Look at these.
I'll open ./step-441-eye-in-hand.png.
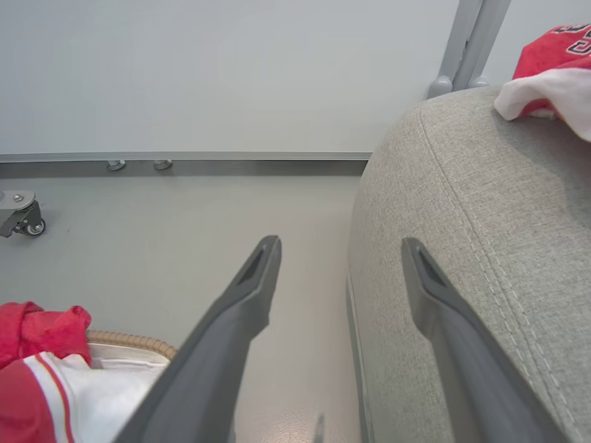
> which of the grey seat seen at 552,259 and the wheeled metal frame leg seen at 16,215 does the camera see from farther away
The wheeled metal frame leg
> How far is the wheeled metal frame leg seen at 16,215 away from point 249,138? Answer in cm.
43 centimetres
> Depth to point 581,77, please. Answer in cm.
13 centimetres
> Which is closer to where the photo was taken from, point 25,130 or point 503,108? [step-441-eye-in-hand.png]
Point 503,108
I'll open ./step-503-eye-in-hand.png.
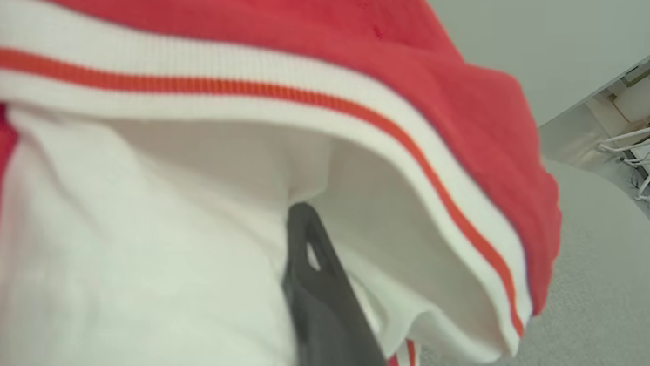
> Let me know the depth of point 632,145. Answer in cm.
306 centimetres
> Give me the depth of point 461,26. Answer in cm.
67 centimetres
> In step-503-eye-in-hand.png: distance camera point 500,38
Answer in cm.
72 centimetres
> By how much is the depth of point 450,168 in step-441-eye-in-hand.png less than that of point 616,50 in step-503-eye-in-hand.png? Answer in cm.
66 centimetres
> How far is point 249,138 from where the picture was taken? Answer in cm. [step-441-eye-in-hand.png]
60 centimetres
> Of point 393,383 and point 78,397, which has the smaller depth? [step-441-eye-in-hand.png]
Point 393,383
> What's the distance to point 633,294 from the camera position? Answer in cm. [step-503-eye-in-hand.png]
45 centimetres
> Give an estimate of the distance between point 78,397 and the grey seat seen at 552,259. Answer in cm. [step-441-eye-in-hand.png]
35 centimetres
